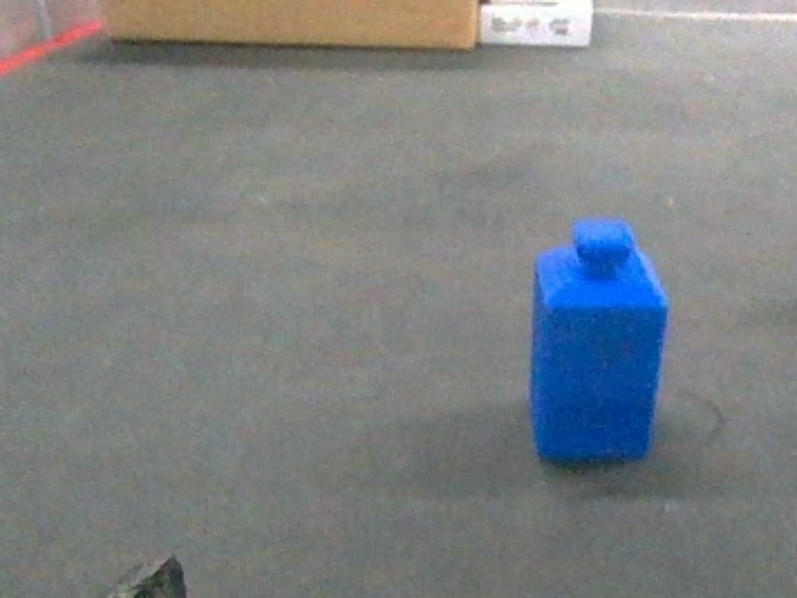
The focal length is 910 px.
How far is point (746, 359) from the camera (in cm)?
44.4
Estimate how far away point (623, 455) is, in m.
0.37
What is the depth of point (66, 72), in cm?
97.9
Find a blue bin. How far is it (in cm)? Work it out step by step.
Pixel: (601, 301)
Endpoints: (595, 459), (603, 220)
Span in the image = √((603 − 595)² + (459 − 220)²) = 239 px
Physical span ≈ 9.6 cm
Distance = focal length × physical span ÷ span in the image = 910 × 9.6 ÷ 239 = 36.6 cm
